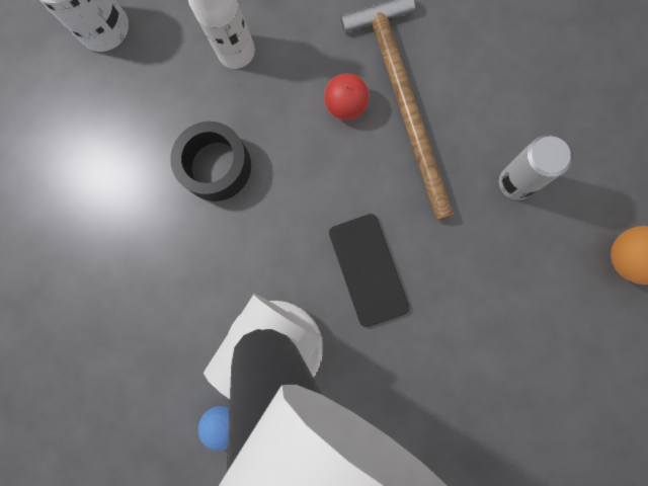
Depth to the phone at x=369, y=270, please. 72.5 centimeters.
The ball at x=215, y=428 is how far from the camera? 66.2 centimeters.
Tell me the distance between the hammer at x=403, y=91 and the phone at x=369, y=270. 26.7 centimeters.
